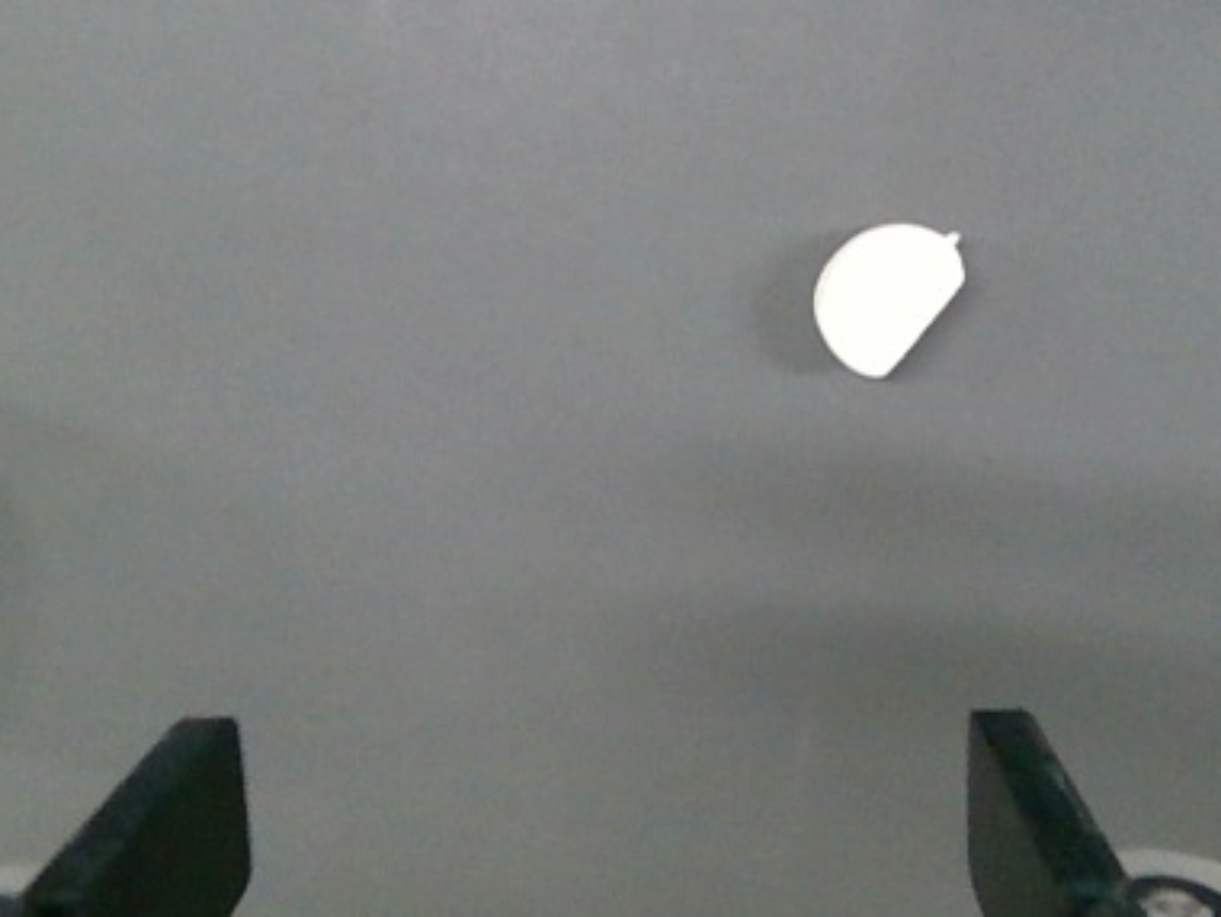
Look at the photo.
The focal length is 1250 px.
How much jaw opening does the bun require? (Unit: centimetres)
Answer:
6.3
